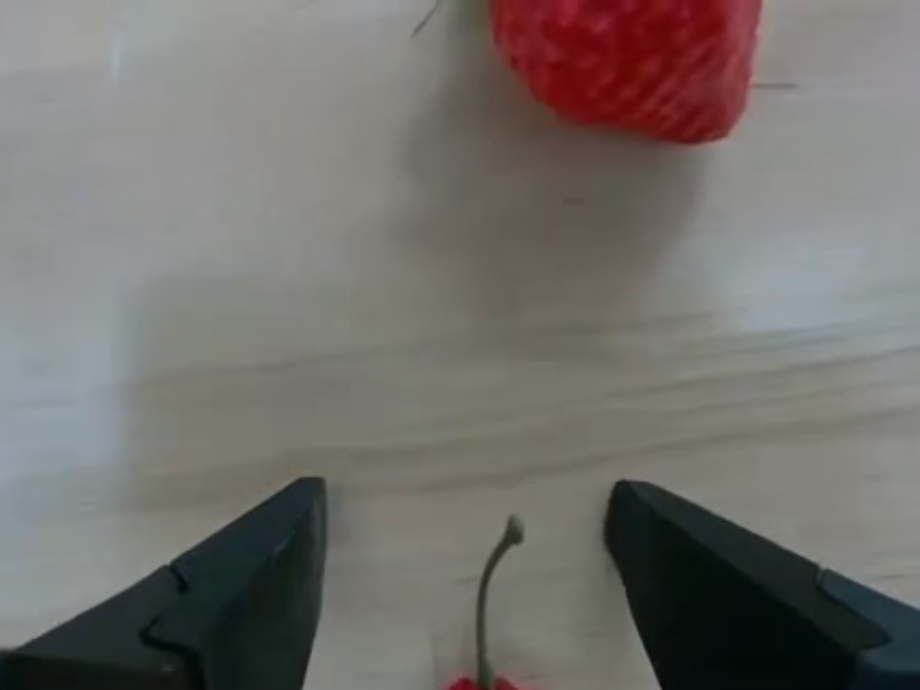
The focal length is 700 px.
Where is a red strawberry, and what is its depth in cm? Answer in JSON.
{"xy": [637, 65], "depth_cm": 7.5}
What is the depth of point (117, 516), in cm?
11.0
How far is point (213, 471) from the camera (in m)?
0.108
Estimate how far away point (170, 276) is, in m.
0.101
